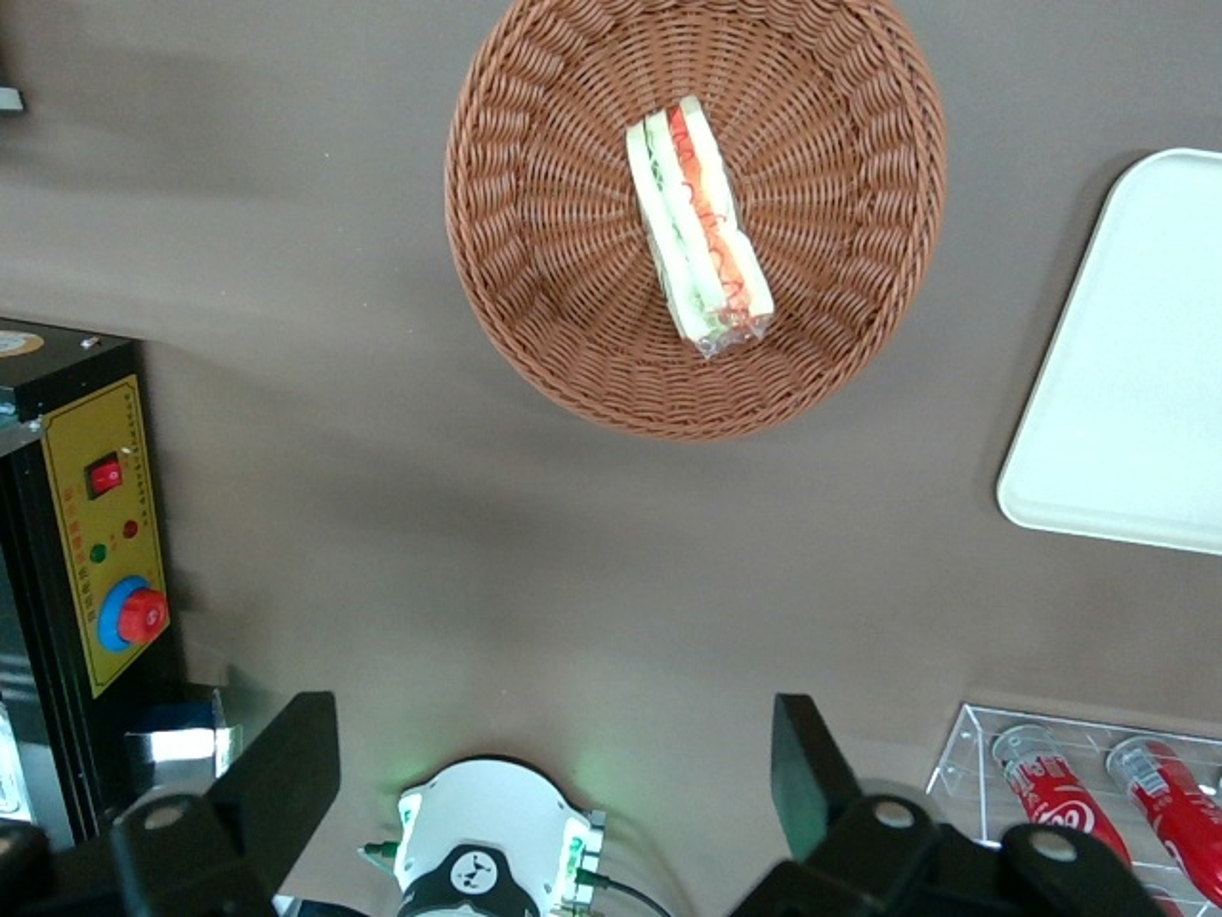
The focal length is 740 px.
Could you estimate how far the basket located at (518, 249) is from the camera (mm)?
490 millimetres from the camera.
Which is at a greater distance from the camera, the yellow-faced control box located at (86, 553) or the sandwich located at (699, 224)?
The yellow-faced control box lies farther out.
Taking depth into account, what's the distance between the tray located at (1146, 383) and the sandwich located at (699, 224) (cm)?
Roughly 35 centimetres in a straight line.
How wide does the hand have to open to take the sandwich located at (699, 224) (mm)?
Looks like 50 millimetres.
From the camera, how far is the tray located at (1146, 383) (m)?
Approximately 0.51 metres.
